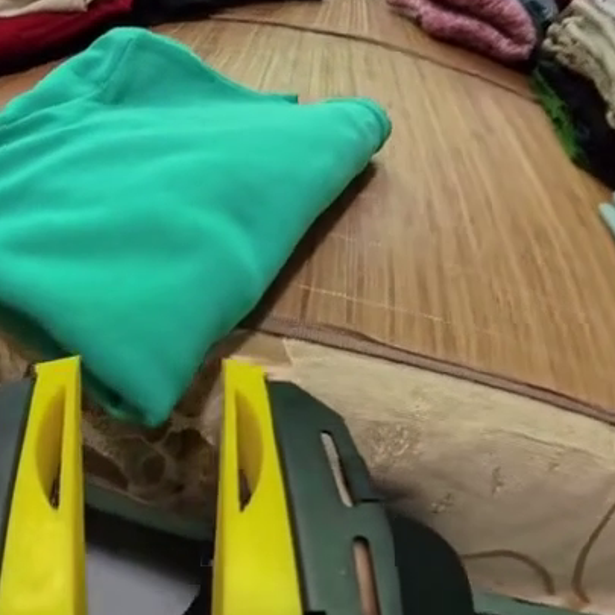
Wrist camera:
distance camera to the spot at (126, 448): 29.7 cm
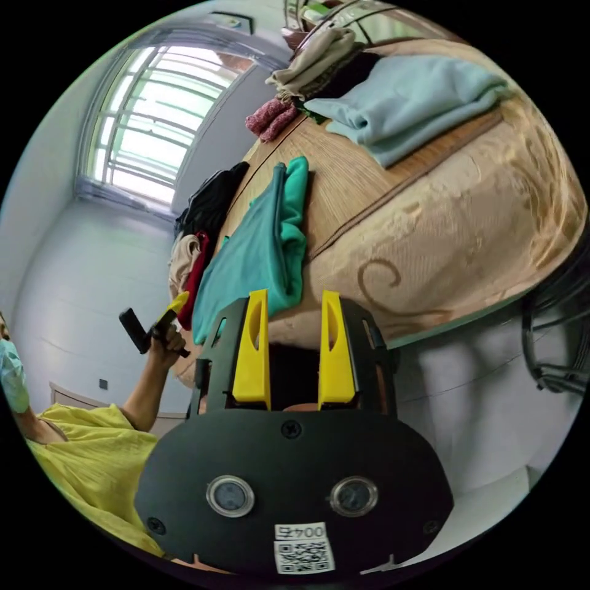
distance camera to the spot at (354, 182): 22.3 cm
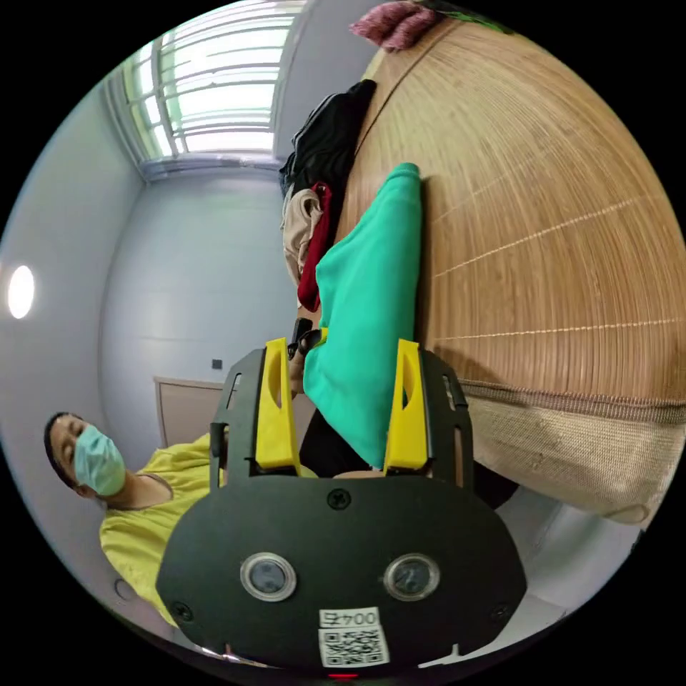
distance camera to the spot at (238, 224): 222.8 cm
